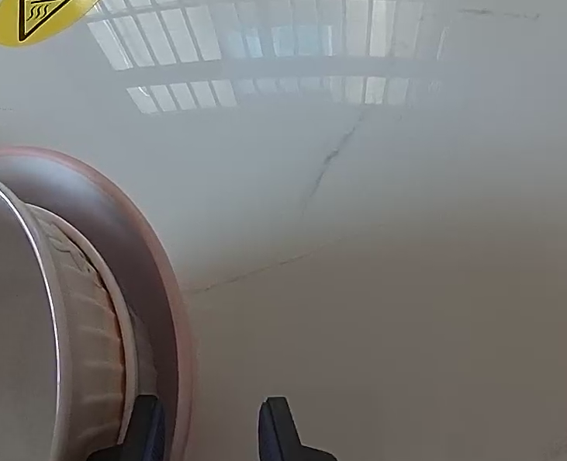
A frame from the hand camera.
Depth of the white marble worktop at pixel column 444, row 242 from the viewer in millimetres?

202 mm

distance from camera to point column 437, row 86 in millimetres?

233 mm

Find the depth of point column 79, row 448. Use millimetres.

85 mm

